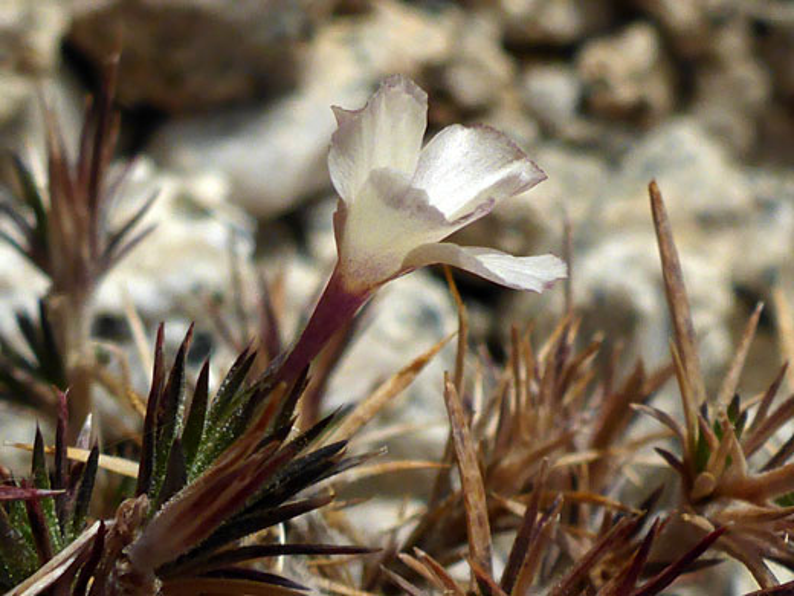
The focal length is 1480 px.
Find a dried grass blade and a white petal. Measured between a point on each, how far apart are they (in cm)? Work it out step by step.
Dried grass blade: at (678, 300), depth ≈ 10.3 cm
White petal: at (492, 265), depth ≈ 8.5 cm
Gap in the image plane ≈ 1.4 cm
Depth gap = 10.3 - 8.5 = 1.8 cm
Straight-line distance = sqrt(gap in the image plane^2 + depth gap^2) = sqrt(1.4^2 + 1.8^2) = 2.3 cm
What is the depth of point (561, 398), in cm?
11.9
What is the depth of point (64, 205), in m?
0.124
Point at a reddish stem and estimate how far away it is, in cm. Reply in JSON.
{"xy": [321, 327], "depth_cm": 9.0}
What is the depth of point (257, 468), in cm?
8.3
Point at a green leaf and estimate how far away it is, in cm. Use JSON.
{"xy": [196, 416], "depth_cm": 8.9}
